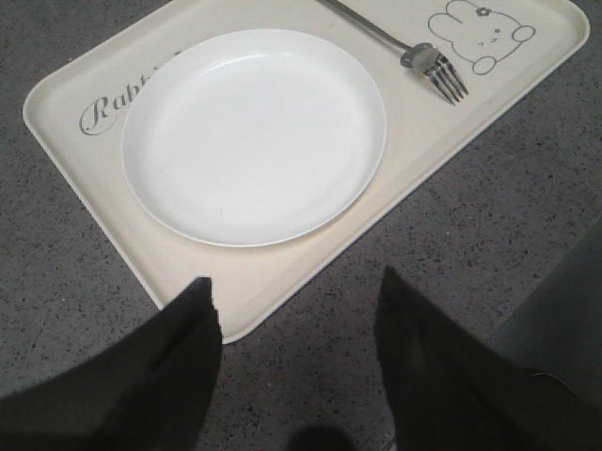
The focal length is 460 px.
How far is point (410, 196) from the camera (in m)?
0.308
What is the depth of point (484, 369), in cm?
7.6
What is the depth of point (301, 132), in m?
0.335
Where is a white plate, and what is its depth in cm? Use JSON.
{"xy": [254, 138], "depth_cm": 33.7}
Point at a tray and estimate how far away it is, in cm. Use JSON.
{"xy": [76, 108], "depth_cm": 36.9}
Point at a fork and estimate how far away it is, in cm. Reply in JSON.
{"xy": [423, 58], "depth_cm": 34.6}
